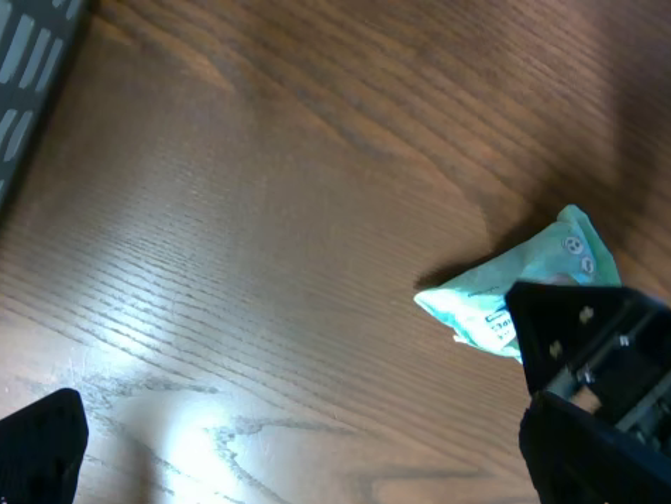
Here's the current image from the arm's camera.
Which way, and how far, should the hand shift sideways to be centered on the teal packet @ (561, 256), in cm? Return JSON. Count right as positive.
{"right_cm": 16.3}

